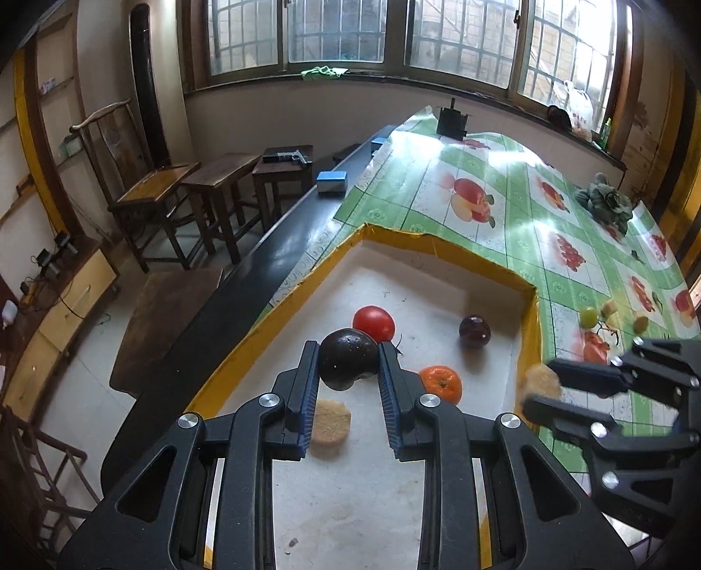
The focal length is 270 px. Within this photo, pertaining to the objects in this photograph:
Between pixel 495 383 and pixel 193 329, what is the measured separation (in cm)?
26.3

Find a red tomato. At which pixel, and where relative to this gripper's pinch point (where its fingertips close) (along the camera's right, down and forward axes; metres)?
(373, 323), offset (0.019, -0.009, 0.060)

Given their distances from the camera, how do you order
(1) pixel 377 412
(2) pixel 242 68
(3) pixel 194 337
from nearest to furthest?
1. (1) pixel 377 412
2. (3) pixel 194 337
3. (2) pixel 242 68

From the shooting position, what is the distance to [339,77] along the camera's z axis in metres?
1.057

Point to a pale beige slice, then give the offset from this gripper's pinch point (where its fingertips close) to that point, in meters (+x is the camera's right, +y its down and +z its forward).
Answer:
(328,421), offset (-0.011, 0.048, 0.022)

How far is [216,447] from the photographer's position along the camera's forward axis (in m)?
0.063

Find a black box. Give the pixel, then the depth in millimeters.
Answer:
[452,120], 427 millimeters

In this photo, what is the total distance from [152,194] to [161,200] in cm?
8.6

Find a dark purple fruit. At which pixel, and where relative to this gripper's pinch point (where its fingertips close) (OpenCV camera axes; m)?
[475, 331], offset (0.103, 0.002, 0.068)

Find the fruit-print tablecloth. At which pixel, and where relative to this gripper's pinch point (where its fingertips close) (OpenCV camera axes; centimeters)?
(504,211), offset (24.3, -15.1, 22.5)

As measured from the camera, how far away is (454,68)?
0.991 metres

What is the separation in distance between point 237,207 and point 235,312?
1.427 m

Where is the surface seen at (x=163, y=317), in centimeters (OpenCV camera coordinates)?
(-44.1, 7.4, 53.9)

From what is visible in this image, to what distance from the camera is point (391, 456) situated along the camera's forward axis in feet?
0.494

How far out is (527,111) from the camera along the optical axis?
0.902m

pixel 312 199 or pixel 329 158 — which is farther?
pixel 329 158

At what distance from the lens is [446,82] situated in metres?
1.022

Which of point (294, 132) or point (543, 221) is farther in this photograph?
point (294, 132)

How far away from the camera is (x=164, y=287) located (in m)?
0.604

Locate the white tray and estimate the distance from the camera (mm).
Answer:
(438, 271), 253 mm

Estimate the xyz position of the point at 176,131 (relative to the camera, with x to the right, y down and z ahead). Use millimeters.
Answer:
(-1056, -962, 1223)

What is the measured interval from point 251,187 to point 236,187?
0.509 feet

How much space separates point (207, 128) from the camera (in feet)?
4.592
